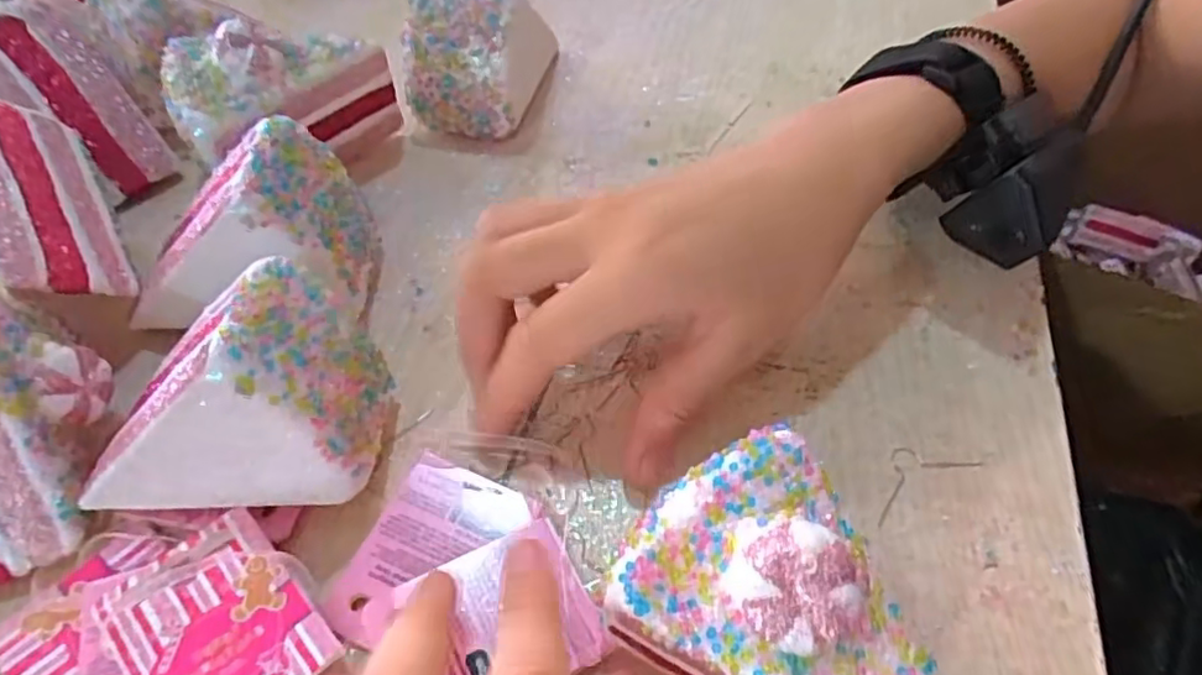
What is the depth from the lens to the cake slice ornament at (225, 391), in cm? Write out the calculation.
Edge pixels: (105, 448), (381, 448)
Physical size across the view ~ 8.3 cm
Apparent size = 381 - 105 = 276 px
Focal length ~ 720 px
Distance = focal length * physical size / apparent size = 720 * 8.3 / 276 = 21.7 cm
